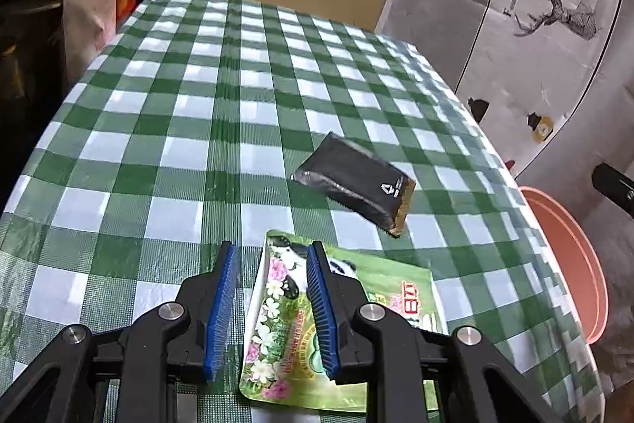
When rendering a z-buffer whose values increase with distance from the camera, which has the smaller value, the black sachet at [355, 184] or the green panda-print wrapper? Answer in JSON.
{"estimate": "the green panda-print wrapper"}
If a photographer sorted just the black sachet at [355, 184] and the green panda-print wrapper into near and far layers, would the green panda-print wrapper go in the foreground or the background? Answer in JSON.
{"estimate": "the foreground"}
